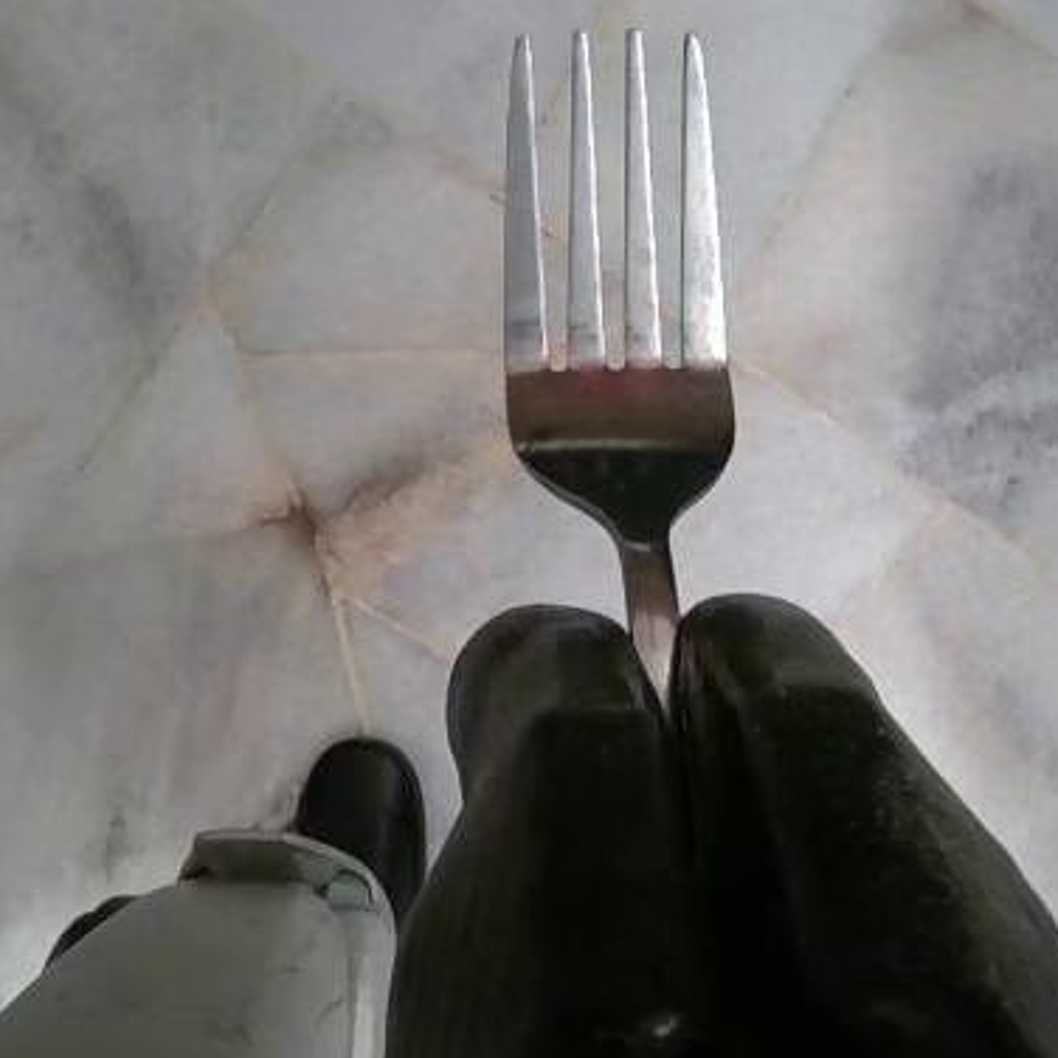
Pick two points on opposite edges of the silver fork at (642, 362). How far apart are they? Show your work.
True span ≈ 2.3 cm
Endpoints: (508, 370), (724, 358)
Apparent span = sqrt((724 - 508)^2 + (370 - 358)^2) = 216 px
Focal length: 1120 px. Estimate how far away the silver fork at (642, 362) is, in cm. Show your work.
Depth = focal length * true span / apparent span = 1120 * 2.3 / 216 = 11.9 cm
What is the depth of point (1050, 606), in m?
0.643
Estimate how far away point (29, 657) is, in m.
0.650
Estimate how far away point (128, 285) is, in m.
0.649
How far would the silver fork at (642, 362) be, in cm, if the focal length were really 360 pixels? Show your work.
Depth = focal length * true span / apparent span = 360 * 2.3 / 216 = 3.8 cm
